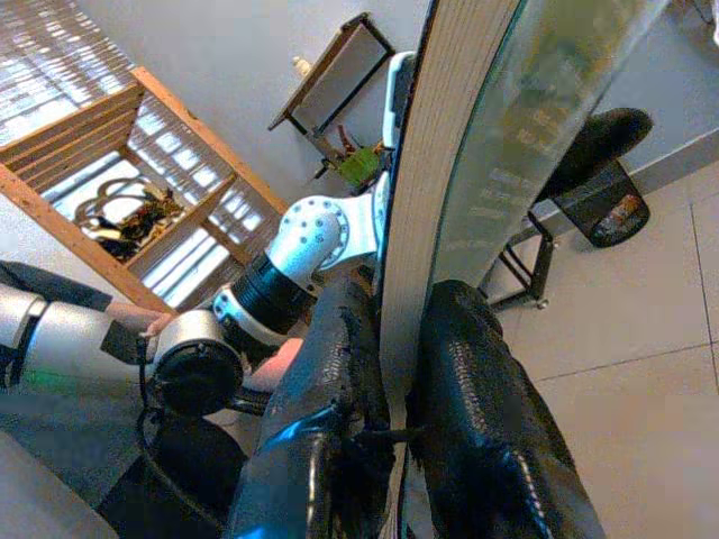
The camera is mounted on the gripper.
1. Which is more close to camera, the spot at pixel column 444, row 339 or the spot at pixel column 15, row 346?
A: the spot at pixel column 444, row 339 B: the spot at pixel column 15, row 346
A
2. Pick the farther one: the spot at pixel column 94, row 398 or the spot at pixel column 419, row 303.
A: the spot at pixel column 419, row 303 B: the spot at pixel column 94, row 398
B
3. Depth estimate for the spot at pixel column 412, row 271, please.
A: 0.01 metres B: 0.07 metres C: 0.02 metres D: 0.04 metres
B
